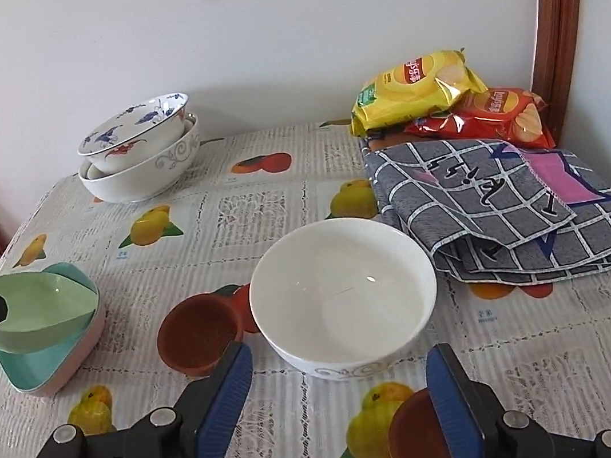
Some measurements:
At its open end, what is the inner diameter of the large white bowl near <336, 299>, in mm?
113

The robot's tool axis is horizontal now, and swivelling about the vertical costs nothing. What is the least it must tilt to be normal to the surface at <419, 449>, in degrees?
63

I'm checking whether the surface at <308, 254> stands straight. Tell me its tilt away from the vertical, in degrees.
35

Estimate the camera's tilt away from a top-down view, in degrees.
50

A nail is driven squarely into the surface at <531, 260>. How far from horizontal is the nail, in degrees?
82

